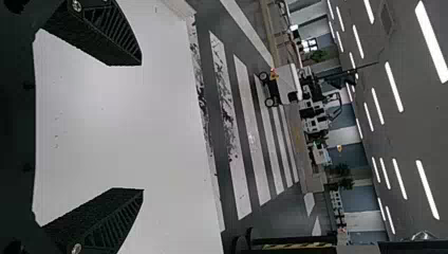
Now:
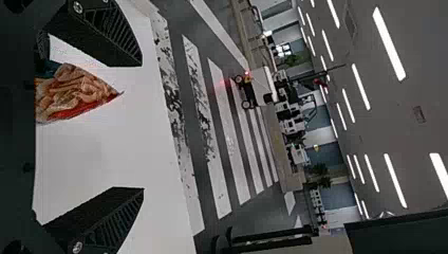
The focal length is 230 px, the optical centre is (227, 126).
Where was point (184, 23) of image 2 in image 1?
[210, 19]
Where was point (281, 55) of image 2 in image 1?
[306, 50]
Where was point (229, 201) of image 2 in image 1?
[250, 202]
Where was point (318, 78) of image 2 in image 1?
[346, 76]
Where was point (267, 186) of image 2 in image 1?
[288, 187]
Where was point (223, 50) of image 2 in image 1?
[248, 45]
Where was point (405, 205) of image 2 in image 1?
[437, 217]
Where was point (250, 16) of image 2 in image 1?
[277, 10]
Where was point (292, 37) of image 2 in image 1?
[319, 32]
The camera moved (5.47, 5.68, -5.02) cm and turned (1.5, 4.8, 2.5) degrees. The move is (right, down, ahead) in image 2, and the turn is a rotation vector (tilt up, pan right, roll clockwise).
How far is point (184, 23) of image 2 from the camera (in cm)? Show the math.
In image 1: (210, 19)
Lens distortion: small
Corrected for the turn = (210, 19) rotated by (-1.5, -4.8, -2.5) degrees = (186, 26)
Shift in y = 26 - 23 = 3 px, too small to triangulate
Estimated depth: about 307.6 cm
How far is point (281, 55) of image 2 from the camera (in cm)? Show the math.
In image 1: (306, 50)
Lens distortion: small
Corrected for the turn = (306, 50) rotated by (-1.5, -4.8, -2.5) degrees = (281, 56)
Shift in y = 56 - 55 = 1 px, too small to triangulate
Estimated depth: about 1517.2 cm
